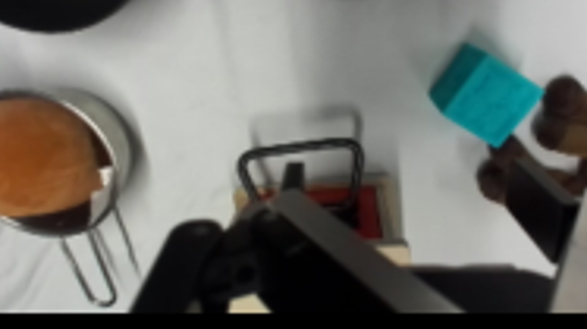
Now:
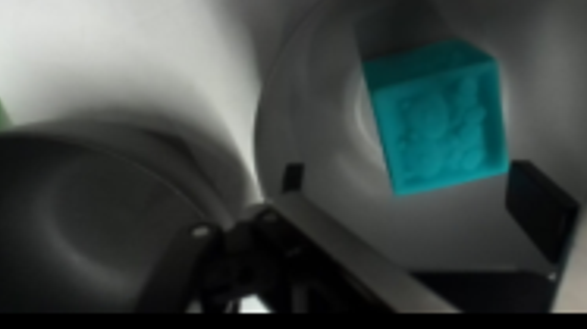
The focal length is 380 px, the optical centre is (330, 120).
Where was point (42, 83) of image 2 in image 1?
out of view
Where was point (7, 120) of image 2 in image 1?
out of view
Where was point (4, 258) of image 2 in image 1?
out of view
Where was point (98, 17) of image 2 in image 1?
out of view
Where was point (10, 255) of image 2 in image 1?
out of view
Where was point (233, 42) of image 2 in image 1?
out of view
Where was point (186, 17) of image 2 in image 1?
out of view
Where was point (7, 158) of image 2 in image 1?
out of view
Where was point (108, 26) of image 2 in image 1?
out of view
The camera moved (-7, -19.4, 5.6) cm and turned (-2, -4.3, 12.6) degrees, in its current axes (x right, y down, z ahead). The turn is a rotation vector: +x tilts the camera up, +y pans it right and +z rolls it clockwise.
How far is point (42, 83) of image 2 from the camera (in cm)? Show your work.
Same point in image 1: out of view, so can't triangulate
Depth ≈ 21.8 cm
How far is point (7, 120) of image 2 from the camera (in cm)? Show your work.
Same point in image 1: out of view, so can't triangulate
Depth ≈ 22.7 cm
